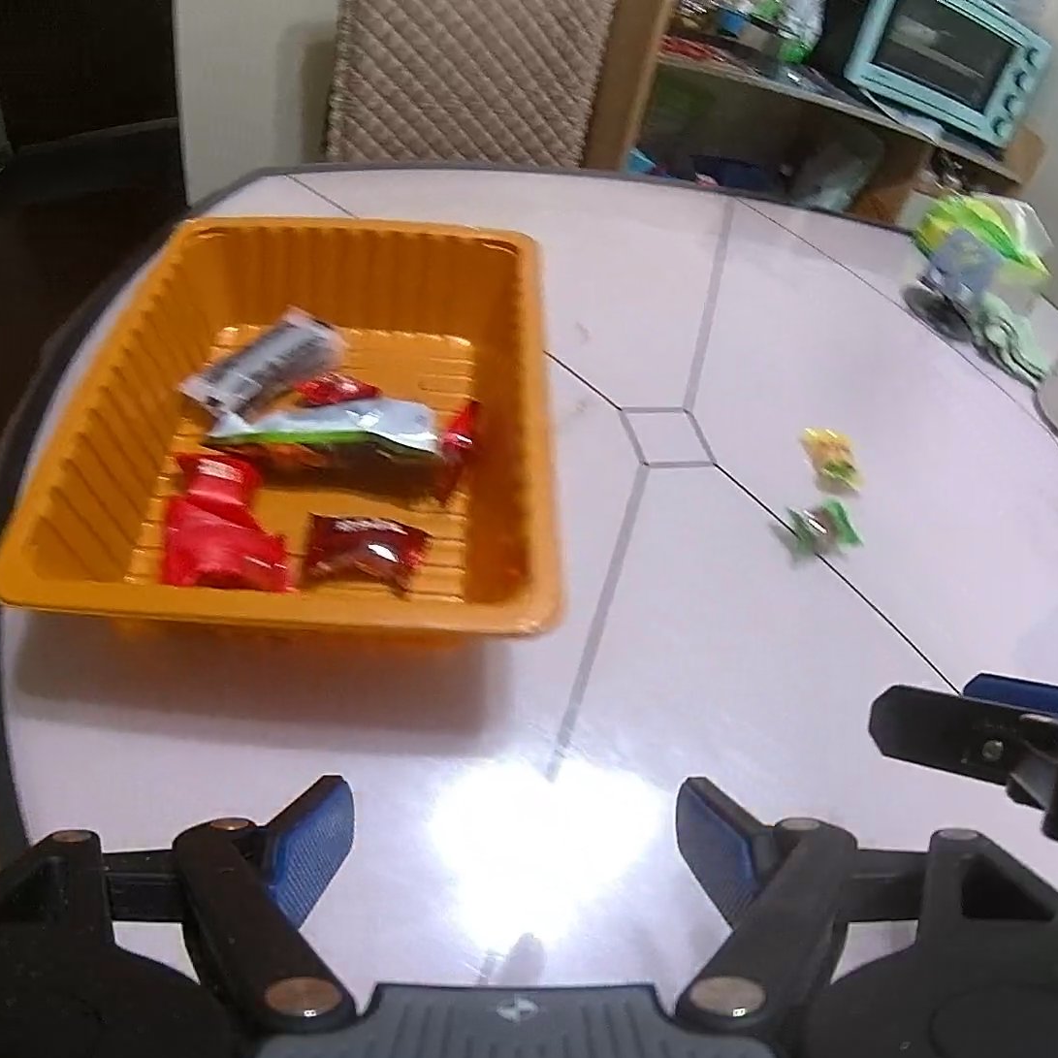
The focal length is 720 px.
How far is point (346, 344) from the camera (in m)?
0.402
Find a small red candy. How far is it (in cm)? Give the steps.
Pixel: (380, 549)
Opposite edges: (308, 548), (422, 558)
Size in pixels = √((422 - 308)² + (558 - 548)²) = 114 px
True size ≈ 5.1 cm
Depth = focal length · true size / size in pixels = 720 · 5.1 / 114 = 32.2 cm
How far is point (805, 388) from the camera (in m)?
0.460
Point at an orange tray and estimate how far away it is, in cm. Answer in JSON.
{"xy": [439, 317], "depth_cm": 40.9}
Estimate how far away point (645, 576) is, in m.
0.349
